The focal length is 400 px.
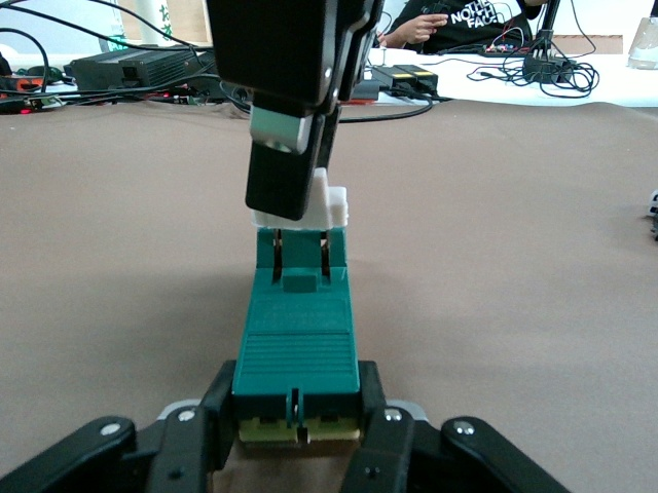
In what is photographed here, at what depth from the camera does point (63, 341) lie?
0.627 feet

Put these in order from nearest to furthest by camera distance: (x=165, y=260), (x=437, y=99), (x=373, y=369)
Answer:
(x=373, y=369) < (x=165, y=260) < (x=437, y=99)

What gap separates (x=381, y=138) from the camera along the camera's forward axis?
17.90 inches

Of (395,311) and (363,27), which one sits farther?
(395,311)

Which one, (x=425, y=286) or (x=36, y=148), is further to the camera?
(x=36, y=148)

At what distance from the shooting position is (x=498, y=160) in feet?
1.288

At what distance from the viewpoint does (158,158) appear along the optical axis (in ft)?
1.315

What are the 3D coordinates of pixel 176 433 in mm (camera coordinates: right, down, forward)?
(-41, 49, 105)

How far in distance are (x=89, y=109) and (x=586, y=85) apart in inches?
32.24

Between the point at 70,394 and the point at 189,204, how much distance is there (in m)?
0.177

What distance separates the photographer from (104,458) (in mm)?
99

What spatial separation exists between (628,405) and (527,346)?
1.67 inches

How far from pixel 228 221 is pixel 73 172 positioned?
0.194 meters

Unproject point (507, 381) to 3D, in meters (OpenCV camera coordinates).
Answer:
(0.075, 0.056, 0.170)

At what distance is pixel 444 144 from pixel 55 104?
547 mm

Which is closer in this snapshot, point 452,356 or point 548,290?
point 452,356

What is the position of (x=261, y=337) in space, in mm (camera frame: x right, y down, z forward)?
(-27, 33, 152)

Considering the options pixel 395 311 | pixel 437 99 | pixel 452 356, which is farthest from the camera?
pixel 437 99

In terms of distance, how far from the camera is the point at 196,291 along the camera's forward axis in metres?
0.224

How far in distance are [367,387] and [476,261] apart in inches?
5.55

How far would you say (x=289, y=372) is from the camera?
0.457ft

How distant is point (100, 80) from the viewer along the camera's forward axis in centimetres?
62.6

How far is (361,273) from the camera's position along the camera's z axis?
23.6 centimetres
